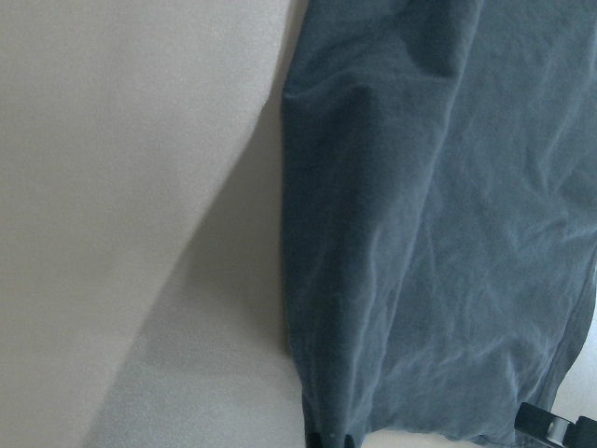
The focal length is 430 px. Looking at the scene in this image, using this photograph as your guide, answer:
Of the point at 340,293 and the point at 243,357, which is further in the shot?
the point at 243,357

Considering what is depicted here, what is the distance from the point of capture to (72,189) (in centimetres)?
14.8

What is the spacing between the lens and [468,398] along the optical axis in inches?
11.36

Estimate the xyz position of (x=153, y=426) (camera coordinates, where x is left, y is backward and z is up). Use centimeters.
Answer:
(6.0, -17.7, -8.2)

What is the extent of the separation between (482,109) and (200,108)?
171 millimetres

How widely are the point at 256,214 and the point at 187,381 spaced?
76mm

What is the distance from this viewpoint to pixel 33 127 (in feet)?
0.457

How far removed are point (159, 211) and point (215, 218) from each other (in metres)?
0.023

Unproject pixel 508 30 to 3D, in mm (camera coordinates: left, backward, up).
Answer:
(-125, -257, 117)

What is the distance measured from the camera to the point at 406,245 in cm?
19.9

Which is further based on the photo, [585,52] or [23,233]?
[585,52]

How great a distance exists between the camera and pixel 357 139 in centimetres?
17.9

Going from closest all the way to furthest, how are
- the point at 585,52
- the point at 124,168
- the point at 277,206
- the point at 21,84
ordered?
the point at 21,84 < the point at 124,168 < the point at 277,206 < the point at 585,52

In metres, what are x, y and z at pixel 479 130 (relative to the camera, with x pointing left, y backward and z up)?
(-0.106, -0.255, 0.057)

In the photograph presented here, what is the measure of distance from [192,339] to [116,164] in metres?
0.077

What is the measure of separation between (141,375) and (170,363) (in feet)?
0.039

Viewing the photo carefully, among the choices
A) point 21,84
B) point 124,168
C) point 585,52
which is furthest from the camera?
point 585,52

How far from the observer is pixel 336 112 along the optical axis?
0.184m

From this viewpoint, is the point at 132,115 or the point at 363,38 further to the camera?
the point at 363,38

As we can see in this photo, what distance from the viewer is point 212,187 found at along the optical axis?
176 millimetres

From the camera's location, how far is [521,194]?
0.944 ft

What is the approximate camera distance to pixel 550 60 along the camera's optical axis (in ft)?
0.932

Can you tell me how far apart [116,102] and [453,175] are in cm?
18.1
